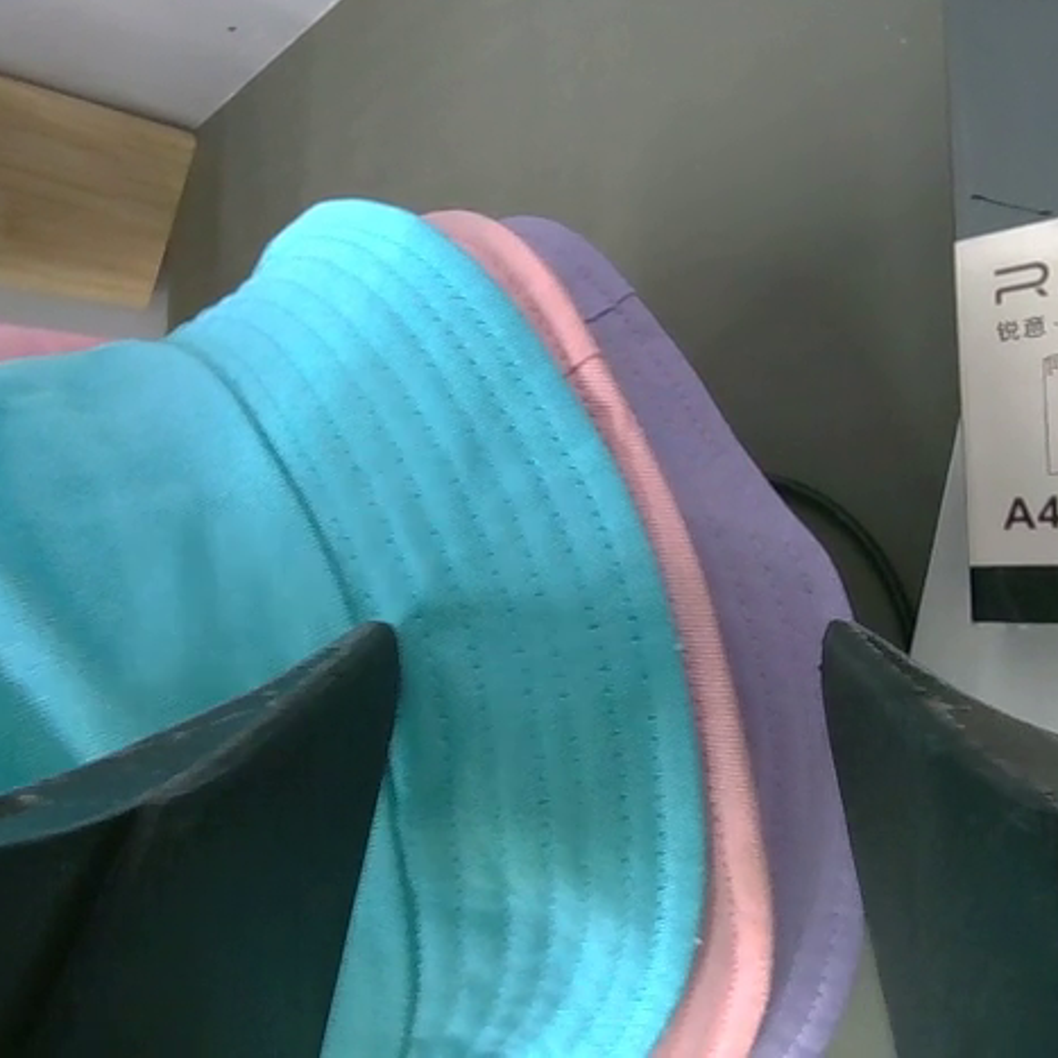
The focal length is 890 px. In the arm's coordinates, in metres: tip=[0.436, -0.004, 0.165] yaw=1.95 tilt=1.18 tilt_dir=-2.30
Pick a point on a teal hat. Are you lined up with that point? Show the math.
Teal hat: at (148, 524)
Spot straight below the gripper: (607, 642)
Error right in the picture: about -0.051 m
Error up in the picture: about 0.019 m
Picture right, in the arm's axes = (cos(yaw), sin(yaw)) = (cos(1.95), sin(1.95)) = (-0.370, 0.929)
Picture up, in the arm's axes = (-sin(yaw), cos(yaw)) = (-0.929, -0.370)
Move = error right * picture right + error up * picture up = -0.051 * (-0.370, 0.929) + 0.019 * (-0.929, -0.370) = (0.001, -0.054) m
Target = tip + move = (0.436, -0.004) + (0.001, -0.054) = (0.437, -0.058) m
Length of the move = sqrt(0.001^2 + (-0.054)^2) = 0.054 m
Lined up (within 0.02 m)? 0.054 >= 0.02, so no
